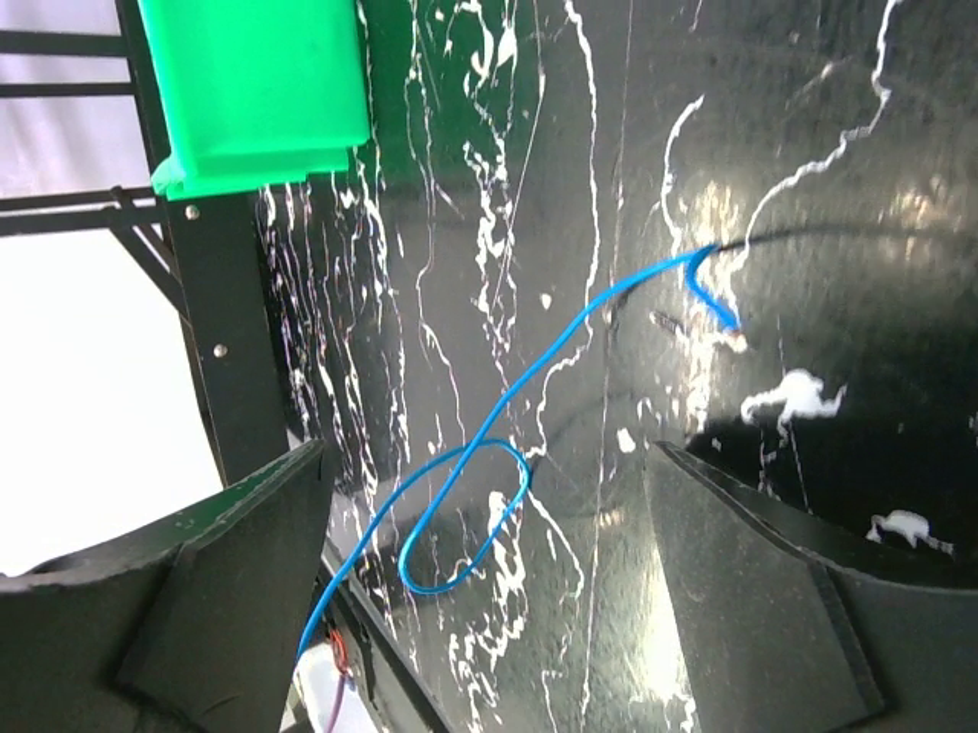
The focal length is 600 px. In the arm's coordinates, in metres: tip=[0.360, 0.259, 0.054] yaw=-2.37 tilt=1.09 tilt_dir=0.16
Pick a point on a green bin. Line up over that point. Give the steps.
Green bin: at (260, 77)
Going straight down, the gripper lands at: (612, 414)
Offset right in the picture ~ -0.143 m
Offset up in the picture ~ 0.100 m
Picture right, in the arm's axes = (cos(yaw), sin(yaw)) = (cos(-2.37), sin(-2.37)) = (-0.717, -0.697)
Picture up, in the arm's axes = (-sin(yaw), cos(yaw)) = (0.697, -0.717)
Move = offset right * picture right + offset up * picture up = -0.143 * (-0.717, -0.697) + 0.100 * (0.697, -0.717) = (0.172, 0.028) m
Target = tip + move = (0.360, 0.259) + (0.172, 0.028) = (0.532, 0.287) m
Length of the move = sqrt(0.172**2 + 0.028**2) = 0.174 m
Already lined up (within 0.02 m)? 0.174 >= 0.02, so no
